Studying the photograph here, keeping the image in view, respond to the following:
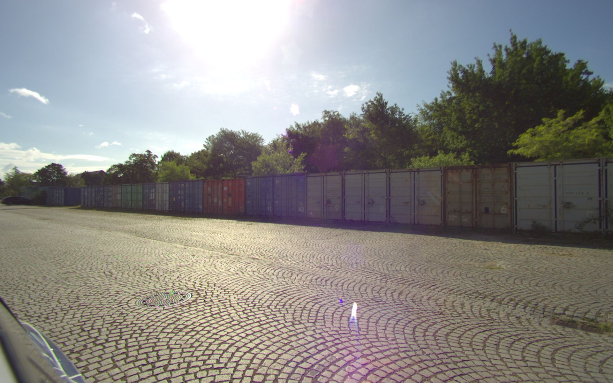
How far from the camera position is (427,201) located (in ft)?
44.7

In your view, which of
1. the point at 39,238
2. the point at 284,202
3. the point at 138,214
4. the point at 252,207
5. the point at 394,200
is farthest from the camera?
the point at 138,214

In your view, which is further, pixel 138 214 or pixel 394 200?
pixel 138 214

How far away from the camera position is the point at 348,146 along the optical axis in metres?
42.7

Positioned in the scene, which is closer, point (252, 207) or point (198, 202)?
point (252, 207)

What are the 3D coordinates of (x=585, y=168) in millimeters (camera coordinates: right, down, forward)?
(9298, -688, 10442)

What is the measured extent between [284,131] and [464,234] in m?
36.1

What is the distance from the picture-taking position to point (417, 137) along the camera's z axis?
34232mm

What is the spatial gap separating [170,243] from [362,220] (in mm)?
8767

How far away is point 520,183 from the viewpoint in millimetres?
11560

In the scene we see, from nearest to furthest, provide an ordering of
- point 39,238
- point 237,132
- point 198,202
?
1. point 39,238
2. point 198,202
3. point 237,132

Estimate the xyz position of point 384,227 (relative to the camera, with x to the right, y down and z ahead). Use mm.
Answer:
(3703, 1582, 14176)

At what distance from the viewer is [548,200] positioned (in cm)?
1105

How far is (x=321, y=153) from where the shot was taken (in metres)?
44.6

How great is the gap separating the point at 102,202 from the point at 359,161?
3013 cm

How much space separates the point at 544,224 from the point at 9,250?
16616 millimetres

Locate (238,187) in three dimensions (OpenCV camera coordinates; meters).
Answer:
(-4.22, -0.17, 21.43)

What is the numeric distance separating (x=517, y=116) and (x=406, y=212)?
18133 millimetres

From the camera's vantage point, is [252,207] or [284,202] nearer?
[284,202]

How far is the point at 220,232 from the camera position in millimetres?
12998

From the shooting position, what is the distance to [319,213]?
1727 centimetres

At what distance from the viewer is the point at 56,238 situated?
11.2 metres

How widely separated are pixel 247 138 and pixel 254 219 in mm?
41679
